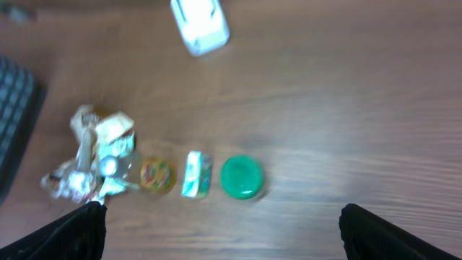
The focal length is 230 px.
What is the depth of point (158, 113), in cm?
51.9
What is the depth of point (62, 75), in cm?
63.4
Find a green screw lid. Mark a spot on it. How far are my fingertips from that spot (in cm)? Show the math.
Where the fingertips would meet: at (228, 215), depth: about 9.5 cm
Green screw lid: at (242, 177), depth: about 34.8 cm
Forward = object depth - fingertip depth = 34.8 - 9.5 = 25.3 cm
Right of the fingertips: about 2.1 cm
Down from the fingertips: about 3.7 cm
Distance = sqrt(forward^2 + right^2 + down^2) = sqrt(25.3^2 + 2.1^2 + 3.7^2) = 25.7 cm
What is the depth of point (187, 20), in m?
0.48
